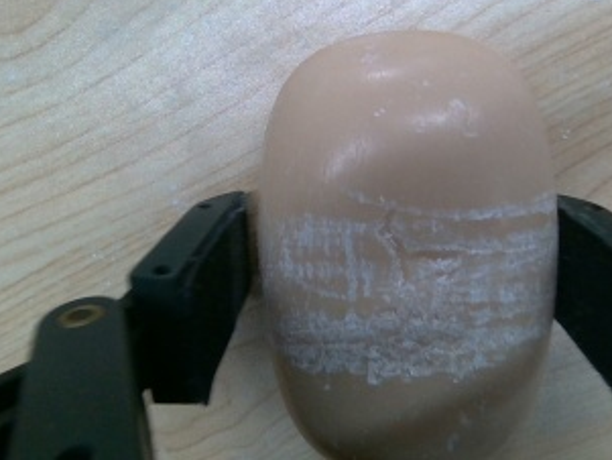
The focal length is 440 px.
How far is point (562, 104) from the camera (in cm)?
9.7
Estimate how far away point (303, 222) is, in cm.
6.8
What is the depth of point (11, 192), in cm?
10.4
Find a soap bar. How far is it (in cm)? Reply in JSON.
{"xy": [409, 200], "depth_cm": 6.6}
